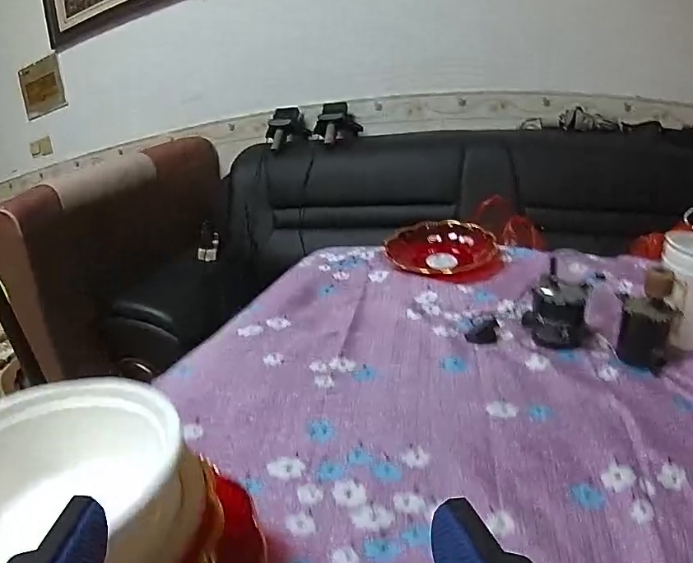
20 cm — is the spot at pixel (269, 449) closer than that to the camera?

Nope.

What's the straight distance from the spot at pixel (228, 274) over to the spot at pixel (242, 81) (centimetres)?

80.9 cm.

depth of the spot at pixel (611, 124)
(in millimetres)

1488 mm.

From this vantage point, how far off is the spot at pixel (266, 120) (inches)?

73.9 in.

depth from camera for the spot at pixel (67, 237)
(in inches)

48.9 in.

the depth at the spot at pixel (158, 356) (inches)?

52.9 in.

